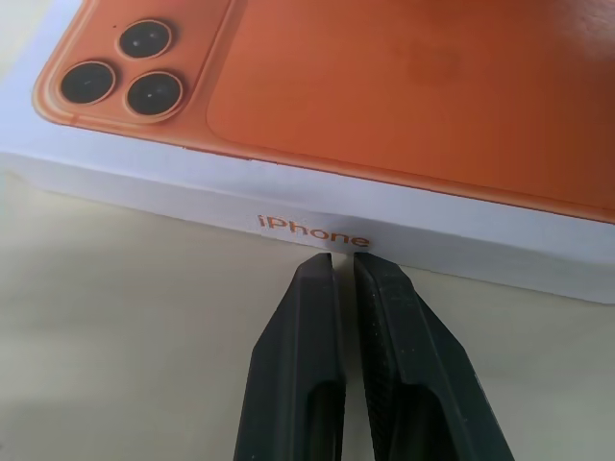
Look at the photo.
Input: Estimate the camera's range to the white box near [453, 230].
A) 3.1 centimeters
B) 4.9 centimeters
C) 12.6 centimeters
D) 7.9 centimeters
Output: D)
Input: How far from the point at [472, 77] is the white box near [453, 230]?
A) 0.4 centimeters
B) 1.9 centimeters
C) 4.0 centimeters
D) 0.9 centimeters
Output: C)
Input: How far is the point at [282, 257] from me, looking through this camera?
A) 4.1 centimeters
B) 10.2 centimeters
C) 6.5 centimeters
Output: B)
Input: The point at [471, 263] from the point at [416, 320], distance?
A) 3.1 centimeters
B) 17.4 centimeters
C) 9.8 centimeters
D) 5.6 centimeters
Output: A)
Input: Is distance camera to the point at [471, 263] smaller than 20 centimeters?
A) No
B) Yes
Output: B)
